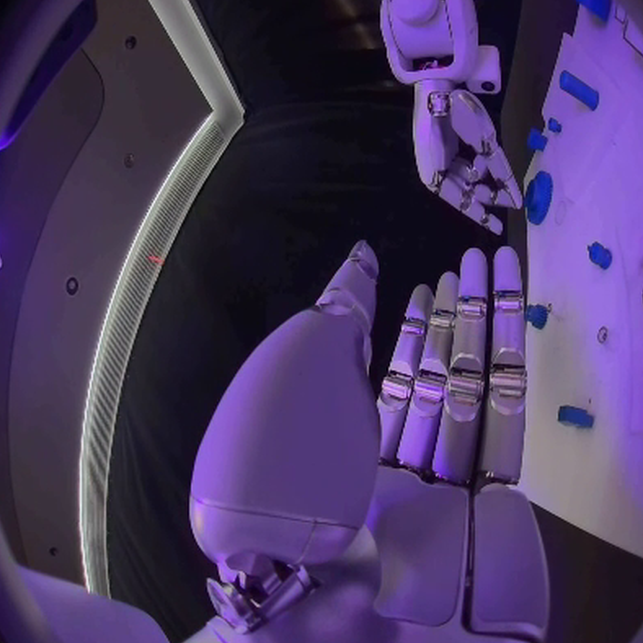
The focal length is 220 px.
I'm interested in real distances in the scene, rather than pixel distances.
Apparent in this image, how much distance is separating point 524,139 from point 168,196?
5.196 feet

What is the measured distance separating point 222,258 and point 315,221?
17.93 inches

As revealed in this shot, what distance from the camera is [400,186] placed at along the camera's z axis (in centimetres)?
70.8

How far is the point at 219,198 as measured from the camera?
112.9cm

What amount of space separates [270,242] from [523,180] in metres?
0.821

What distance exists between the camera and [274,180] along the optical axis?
97.7 centimetres

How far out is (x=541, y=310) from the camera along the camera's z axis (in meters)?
0.163

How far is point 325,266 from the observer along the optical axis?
0.735m

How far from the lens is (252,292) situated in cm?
82.9

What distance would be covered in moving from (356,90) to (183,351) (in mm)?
1341

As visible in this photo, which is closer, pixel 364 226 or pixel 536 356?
pixel 536 356

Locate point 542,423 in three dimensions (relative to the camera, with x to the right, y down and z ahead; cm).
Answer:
(21.1, 7.8, 13.6)

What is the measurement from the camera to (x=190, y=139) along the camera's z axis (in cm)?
114.0

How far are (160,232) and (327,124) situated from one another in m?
1.040

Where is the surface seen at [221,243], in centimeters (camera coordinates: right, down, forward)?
(-48.0, -29.5, 99.3)

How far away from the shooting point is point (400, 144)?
75.8 centimetres

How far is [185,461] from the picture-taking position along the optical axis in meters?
0.751

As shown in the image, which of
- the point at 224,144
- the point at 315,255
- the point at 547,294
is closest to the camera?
the point at 547,294

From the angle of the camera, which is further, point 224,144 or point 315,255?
point 224,144

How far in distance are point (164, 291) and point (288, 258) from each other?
2.709 feet

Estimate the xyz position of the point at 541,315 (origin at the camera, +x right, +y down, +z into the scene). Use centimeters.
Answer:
(23.1, -0.9, 16.2)

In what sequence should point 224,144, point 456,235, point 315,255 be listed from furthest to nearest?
point 224,144
point 315,255
point 456,235

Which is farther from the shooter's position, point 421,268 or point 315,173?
point 315,173
